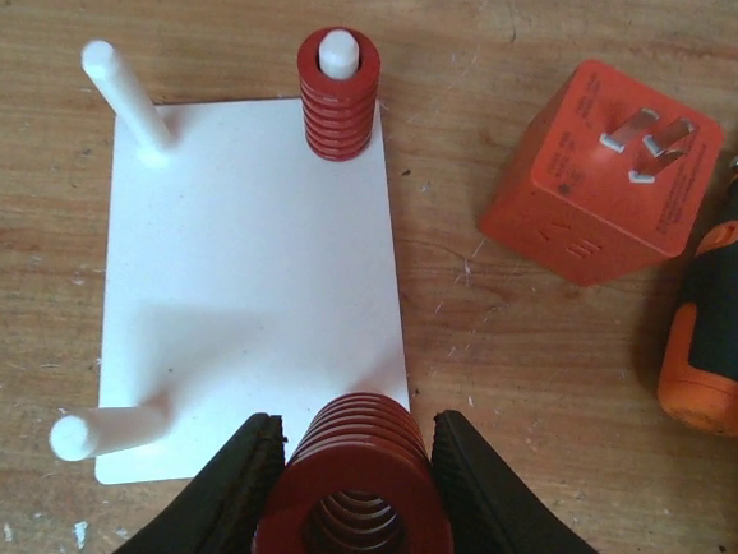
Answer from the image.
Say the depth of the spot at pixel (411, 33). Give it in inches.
10.1 inches

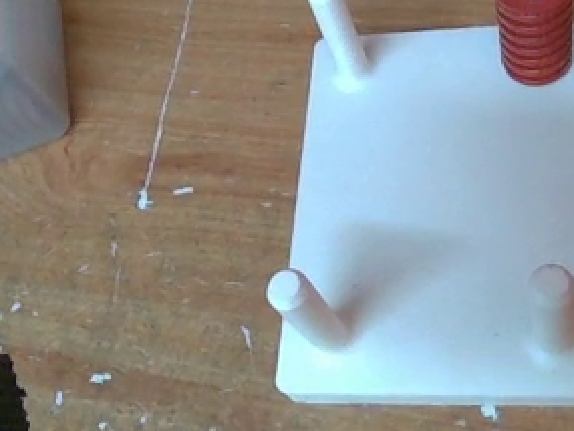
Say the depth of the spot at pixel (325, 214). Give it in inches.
12.6 inches

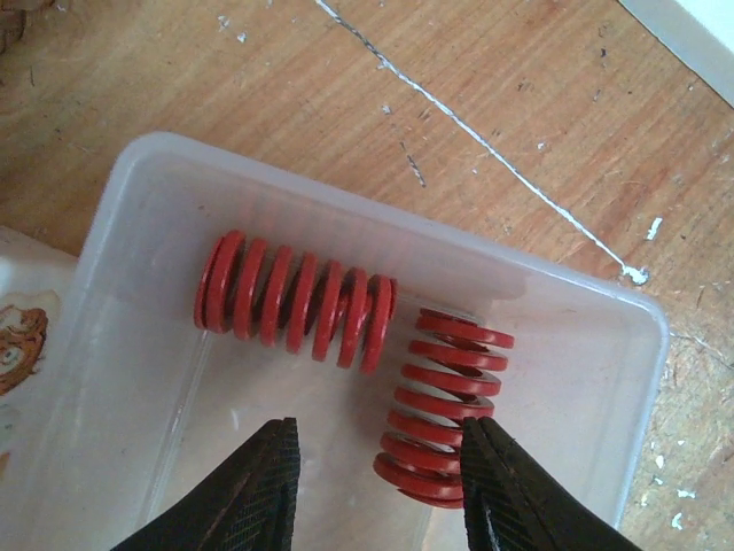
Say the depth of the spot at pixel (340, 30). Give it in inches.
6.0 inches

